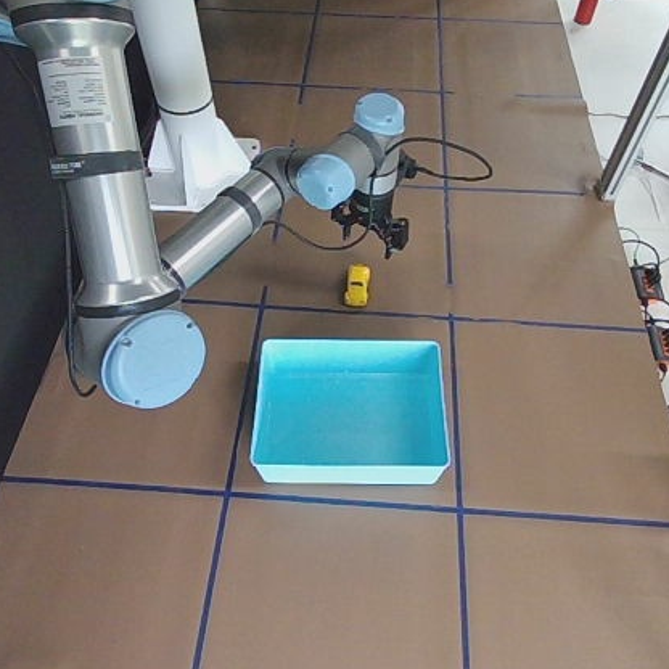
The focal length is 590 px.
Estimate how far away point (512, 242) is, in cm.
136.3
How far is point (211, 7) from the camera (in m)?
1.964
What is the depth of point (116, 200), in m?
0.625
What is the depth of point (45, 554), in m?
0.968
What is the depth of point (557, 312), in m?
1.250
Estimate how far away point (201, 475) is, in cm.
104.1
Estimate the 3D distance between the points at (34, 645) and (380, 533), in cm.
55.1
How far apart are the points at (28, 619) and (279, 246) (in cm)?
84.6
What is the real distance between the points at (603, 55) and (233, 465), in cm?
183.7
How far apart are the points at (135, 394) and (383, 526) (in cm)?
51.8
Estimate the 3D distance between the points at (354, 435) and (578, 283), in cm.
61.0
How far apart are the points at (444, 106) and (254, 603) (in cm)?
134.6
